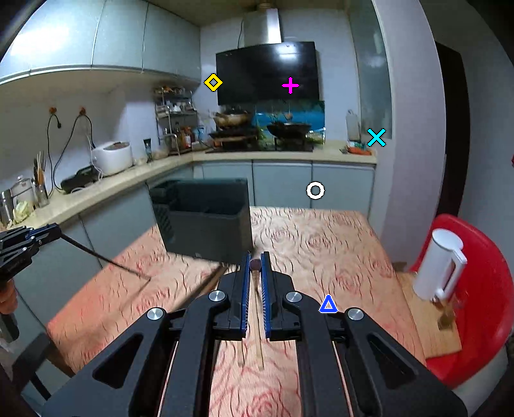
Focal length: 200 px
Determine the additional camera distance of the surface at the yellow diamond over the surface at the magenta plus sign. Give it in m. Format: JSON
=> {"estimate_m": 0.248}
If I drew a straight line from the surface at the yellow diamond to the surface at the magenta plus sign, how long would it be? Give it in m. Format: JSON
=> {"estimate_m": 0.745}
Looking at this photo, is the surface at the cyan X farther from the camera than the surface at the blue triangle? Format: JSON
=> {"estimate": true}
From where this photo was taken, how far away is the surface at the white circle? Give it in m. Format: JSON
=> {"estimate_m": 1.156}
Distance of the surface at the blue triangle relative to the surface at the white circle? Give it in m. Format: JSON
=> {"estimate_m": 0.943}
